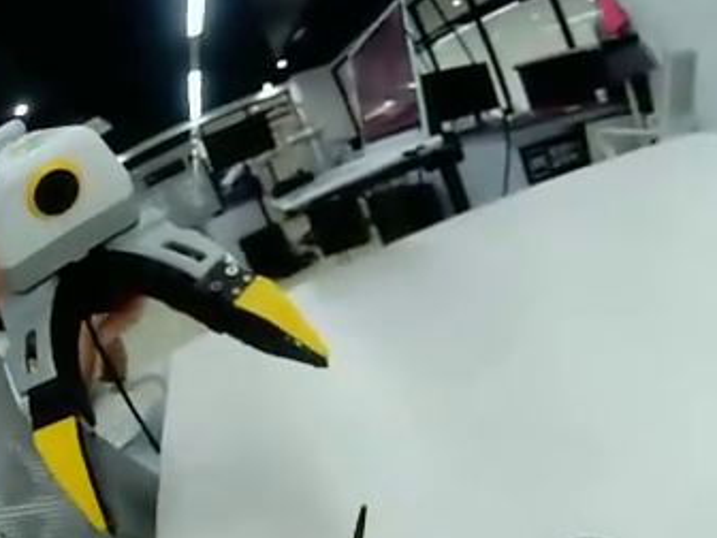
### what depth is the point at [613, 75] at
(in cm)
189.9 centimetres

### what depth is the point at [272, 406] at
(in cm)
31.4 centimetres

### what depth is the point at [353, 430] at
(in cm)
25.4 centimetres

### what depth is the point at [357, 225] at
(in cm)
336.8 centimetres

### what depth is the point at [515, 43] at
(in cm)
338.7 centimetres

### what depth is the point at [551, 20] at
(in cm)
294.1 centimetres

